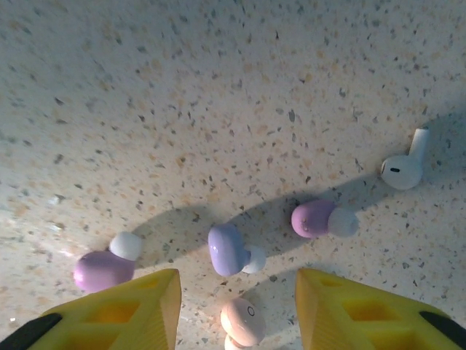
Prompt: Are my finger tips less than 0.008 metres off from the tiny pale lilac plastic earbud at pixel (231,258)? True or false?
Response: False.

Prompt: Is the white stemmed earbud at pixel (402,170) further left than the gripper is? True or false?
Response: False.

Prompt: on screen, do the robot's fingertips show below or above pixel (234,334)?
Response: The robot's fingertips appear above pixel (234,334) in the 2D image.

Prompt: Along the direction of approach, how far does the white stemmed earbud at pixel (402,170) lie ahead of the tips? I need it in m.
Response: 0.048 metres from the fingertips.

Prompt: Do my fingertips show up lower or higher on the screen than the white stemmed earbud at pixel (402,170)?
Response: The fingertips are lower in the picture.

